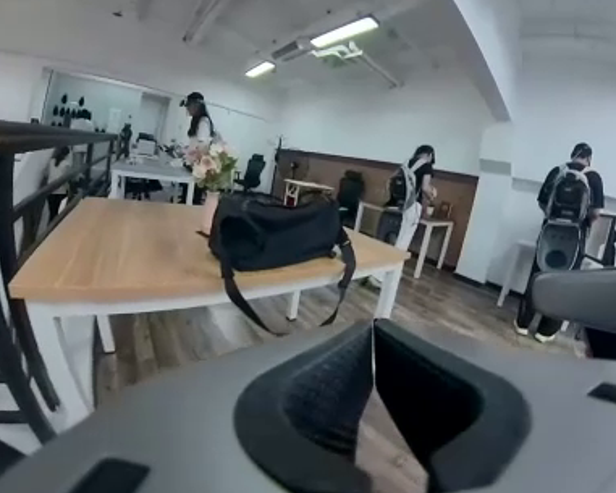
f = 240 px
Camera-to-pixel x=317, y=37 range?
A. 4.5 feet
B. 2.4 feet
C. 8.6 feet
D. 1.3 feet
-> C
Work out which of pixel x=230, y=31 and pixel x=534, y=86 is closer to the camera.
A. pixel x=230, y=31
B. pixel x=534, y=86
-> B
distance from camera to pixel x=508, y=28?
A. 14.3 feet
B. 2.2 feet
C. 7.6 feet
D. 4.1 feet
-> D
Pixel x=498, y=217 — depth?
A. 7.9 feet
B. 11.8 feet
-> A
